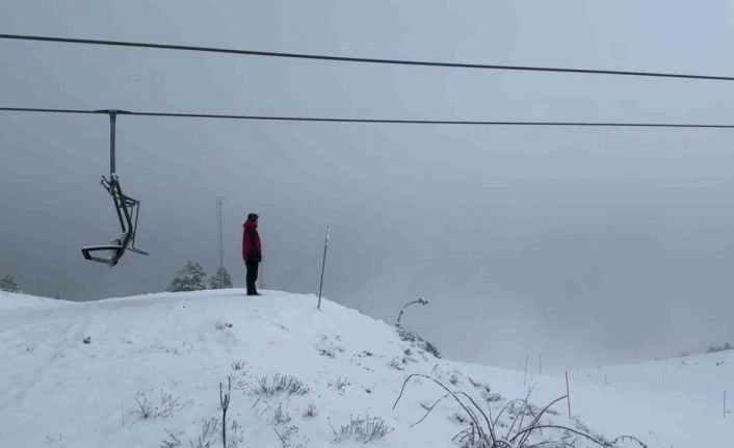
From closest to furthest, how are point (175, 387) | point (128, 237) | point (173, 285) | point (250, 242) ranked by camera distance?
point (175, 387)
point (128, 237)
point (250, 242)
point (173, 285)

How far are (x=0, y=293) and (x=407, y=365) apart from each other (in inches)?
696

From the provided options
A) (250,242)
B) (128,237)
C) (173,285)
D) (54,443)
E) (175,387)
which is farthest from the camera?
(173,285)

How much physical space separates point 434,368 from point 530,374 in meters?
13.5

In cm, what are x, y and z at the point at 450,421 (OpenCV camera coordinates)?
(115, 271, 788)

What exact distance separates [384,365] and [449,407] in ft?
6.88

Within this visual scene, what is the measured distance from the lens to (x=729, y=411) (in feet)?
69.7

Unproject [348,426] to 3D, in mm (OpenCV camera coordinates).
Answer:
(-210, 2338, 6637)

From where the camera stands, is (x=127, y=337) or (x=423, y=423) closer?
(x=423, y=423)

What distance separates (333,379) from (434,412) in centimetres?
152

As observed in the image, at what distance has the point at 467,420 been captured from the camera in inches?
314

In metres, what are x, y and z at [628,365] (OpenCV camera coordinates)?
(16.71, 9.04, 36.78)

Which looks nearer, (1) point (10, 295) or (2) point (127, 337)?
(2) point (127, 337)

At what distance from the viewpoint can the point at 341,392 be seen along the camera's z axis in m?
7.95

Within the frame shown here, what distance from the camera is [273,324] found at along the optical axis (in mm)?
10625

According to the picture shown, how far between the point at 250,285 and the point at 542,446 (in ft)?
27.9

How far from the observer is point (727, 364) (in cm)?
3148

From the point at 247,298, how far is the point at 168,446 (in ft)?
24.1

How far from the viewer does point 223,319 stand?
407 inches

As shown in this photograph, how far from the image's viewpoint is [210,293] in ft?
48.9

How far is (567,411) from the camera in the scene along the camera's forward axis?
51.8ft

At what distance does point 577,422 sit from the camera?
1079 centimetres

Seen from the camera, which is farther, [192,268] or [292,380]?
[192,268]
